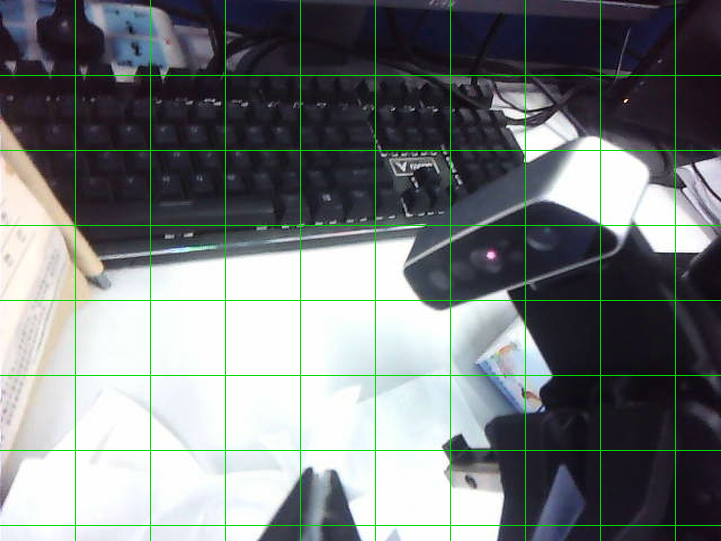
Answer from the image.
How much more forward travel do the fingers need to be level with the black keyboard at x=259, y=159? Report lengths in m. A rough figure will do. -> 0.27 metres.
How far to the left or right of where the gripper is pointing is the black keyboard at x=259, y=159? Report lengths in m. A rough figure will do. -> Left by 0.07 metres.
